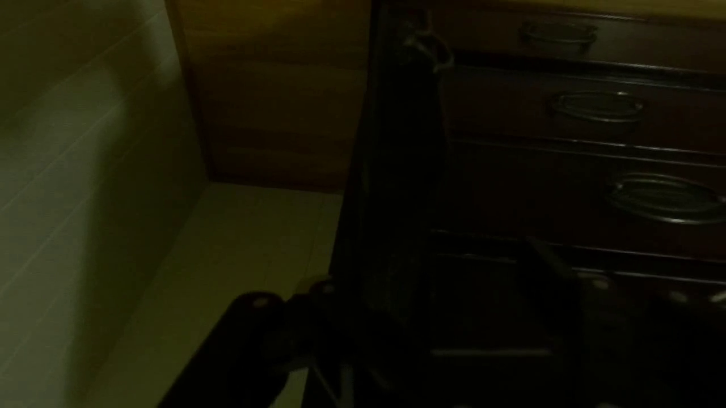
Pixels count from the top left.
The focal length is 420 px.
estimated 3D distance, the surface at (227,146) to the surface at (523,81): 32 inches
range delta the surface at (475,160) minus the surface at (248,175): -31 inches
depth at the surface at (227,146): 42 inches
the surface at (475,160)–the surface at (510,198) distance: 2 inches
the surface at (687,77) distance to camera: 20 inches
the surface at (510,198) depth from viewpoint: 12 inches
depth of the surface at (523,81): 19 inches
